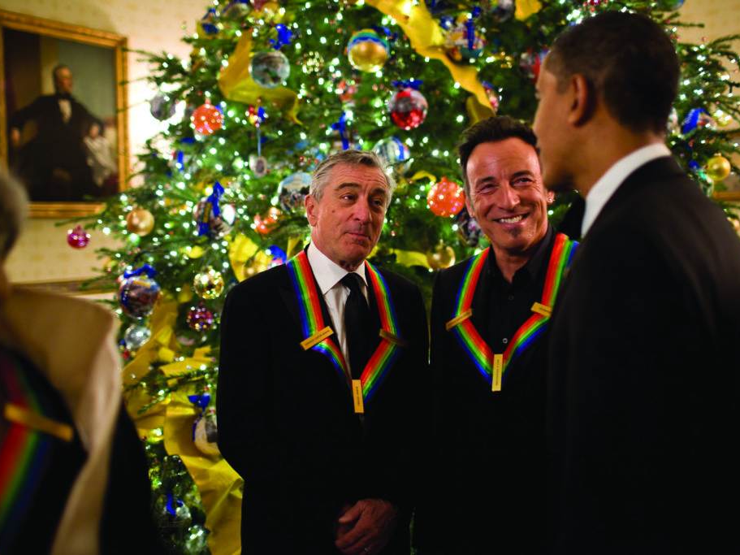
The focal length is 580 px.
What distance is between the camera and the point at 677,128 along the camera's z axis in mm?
2673

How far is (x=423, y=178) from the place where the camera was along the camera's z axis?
297 centimetres

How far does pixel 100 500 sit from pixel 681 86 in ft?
10.5

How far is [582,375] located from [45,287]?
20.4 ft

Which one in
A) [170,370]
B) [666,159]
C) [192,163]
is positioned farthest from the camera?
[192,163]

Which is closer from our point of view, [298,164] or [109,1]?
[298,164]

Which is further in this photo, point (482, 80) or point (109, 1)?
point (109, 1)

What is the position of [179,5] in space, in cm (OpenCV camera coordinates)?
(-224, -319, 678)

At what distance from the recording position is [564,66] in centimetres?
118

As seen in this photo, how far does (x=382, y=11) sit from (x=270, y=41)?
0.68 metres

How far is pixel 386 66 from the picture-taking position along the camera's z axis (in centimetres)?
311

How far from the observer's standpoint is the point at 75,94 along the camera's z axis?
5.99m

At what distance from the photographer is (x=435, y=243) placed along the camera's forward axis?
310 cm

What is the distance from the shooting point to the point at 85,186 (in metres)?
6.07

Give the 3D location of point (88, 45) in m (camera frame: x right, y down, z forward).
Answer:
(-2.95, -2.44, 6.07)

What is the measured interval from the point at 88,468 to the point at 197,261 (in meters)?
2.48

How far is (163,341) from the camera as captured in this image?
125 inches

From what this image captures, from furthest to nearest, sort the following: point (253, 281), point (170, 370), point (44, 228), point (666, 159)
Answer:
point (44, 228)
point (170, 370)
point (253, 281)
point (666, 159)

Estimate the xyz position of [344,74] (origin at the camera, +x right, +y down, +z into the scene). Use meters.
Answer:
(-0.14, -1.11, 3.15)

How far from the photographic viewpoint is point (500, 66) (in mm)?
3241

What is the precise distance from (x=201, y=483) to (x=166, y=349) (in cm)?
78

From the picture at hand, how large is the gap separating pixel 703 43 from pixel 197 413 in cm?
336

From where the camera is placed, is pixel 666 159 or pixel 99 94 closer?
pixel 666 159
